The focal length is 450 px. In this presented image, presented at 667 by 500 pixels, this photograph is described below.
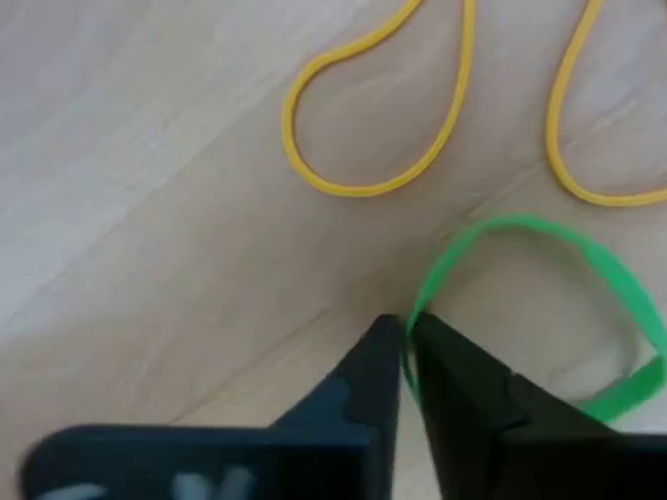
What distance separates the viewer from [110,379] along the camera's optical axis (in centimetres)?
11.5

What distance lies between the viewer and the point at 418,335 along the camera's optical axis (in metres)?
0.10

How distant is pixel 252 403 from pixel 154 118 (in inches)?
2.82

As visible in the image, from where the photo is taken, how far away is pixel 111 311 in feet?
0.37

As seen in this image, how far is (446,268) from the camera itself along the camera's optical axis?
10.1 cm

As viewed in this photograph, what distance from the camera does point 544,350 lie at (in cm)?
10.4

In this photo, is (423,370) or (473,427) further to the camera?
(423,370)

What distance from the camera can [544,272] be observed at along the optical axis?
3.93 inches

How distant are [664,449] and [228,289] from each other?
0.09 m

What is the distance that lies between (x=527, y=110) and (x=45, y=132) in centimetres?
10.7

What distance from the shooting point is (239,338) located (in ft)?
0.36

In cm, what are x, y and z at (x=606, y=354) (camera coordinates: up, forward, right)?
(-2.5, 10.2, 6.4)

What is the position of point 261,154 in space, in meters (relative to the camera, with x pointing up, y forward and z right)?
(0.021, 0.101, -0.016)

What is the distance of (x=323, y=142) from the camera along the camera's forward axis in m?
0.10

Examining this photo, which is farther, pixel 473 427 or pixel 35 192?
pixel 35 192

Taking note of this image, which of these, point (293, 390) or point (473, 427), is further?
point (293, 390)

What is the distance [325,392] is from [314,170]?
0.05m

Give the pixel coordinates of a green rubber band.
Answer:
(555, 327)
